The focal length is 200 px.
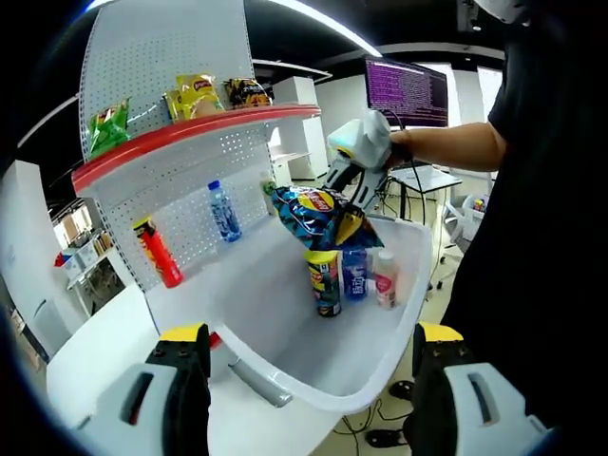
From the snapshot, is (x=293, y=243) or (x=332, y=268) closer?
(x=332, y=268)

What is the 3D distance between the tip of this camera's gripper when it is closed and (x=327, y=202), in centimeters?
17.8

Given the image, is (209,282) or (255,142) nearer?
(209,282)

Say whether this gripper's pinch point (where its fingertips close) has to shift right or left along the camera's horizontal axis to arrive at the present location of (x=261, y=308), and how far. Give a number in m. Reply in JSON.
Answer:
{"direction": "left", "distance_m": 0.102}

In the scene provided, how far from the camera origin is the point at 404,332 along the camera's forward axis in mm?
207

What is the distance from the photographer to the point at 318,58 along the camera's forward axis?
305.4 cm

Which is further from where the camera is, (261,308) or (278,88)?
(278,88)

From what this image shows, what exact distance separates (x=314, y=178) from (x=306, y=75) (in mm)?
2679

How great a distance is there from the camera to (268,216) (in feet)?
2.566

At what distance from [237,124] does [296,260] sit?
1.124ft

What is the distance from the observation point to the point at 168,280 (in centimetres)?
44.8

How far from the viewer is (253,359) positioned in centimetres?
21.1

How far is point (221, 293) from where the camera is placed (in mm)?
324

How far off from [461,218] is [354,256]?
1.031 m

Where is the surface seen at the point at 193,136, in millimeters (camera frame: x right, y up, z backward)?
(-220, 178, -299)

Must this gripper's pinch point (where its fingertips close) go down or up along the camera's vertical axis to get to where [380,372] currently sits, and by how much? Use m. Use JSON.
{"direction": "down", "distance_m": 0.105}

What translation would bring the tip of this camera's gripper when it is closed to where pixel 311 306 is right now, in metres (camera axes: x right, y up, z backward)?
(0.004, -0.156, -0.398)

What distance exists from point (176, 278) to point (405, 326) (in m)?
0.560

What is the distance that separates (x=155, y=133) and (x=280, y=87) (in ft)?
15.701

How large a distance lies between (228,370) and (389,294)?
1.486ft

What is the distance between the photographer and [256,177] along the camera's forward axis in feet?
2.557

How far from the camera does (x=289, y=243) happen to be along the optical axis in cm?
46.5

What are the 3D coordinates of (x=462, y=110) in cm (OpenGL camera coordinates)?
(315.3, 250.2, -268.0)

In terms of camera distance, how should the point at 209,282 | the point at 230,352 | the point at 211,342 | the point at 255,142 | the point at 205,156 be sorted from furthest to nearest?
1. the point at 255,142
2. the point at 205,156
3. the point at 209,282
4. the point at 230,352
5. the point at 211,342

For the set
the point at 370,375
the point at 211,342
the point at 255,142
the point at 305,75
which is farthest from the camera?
the point at 305,75

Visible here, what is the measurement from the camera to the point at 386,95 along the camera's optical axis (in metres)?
0.711

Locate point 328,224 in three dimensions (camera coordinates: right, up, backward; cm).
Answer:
(2.3, 0.8, -26.3)
